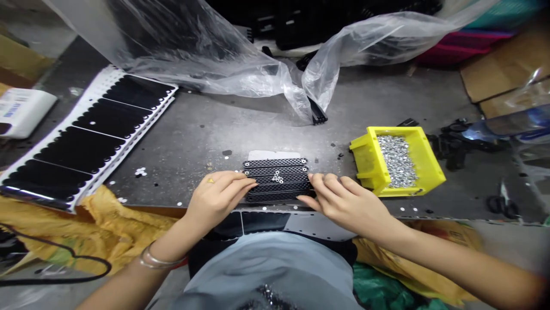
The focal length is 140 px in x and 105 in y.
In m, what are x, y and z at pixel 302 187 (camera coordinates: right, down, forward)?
(0.064, 0.080, 0.265)

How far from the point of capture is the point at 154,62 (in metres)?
0.33

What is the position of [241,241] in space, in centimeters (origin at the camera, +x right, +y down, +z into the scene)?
(-6.7, 26.6, 32.2)

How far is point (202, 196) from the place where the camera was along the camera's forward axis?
0.635 ft

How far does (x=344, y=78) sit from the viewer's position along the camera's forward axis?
0.41m

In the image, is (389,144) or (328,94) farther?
(328,94)

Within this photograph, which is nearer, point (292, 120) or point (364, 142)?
point (364, 142)

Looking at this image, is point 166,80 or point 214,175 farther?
point 166,80

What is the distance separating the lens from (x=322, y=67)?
31.6cm

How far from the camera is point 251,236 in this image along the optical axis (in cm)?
33.4

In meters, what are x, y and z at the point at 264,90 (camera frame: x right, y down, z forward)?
(-0.012, -0.193, 0.307)

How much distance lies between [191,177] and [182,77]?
0.31m

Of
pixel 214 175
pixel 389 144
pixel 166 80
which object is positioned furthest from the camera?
pixel 166 80

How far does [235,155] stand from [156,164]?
0.550 ft

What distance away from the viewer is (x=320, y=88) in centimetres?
35.2

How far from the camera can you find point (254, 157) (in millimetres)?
313

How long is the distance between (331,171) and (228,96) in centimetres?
35.8

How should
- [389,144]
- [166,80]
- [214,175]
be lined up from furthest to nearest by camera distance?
1. [166,80]
2. [389,144]
3. [214,175]

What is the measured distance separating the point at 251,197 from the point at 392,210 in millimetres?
313

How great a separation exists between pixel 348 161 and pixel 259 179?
221mm

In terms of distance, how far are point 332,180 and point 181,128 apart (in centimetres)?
35.2

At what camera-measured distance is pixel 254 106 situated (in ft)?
1.17

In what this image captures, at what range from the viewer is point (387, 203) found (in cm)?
30.7
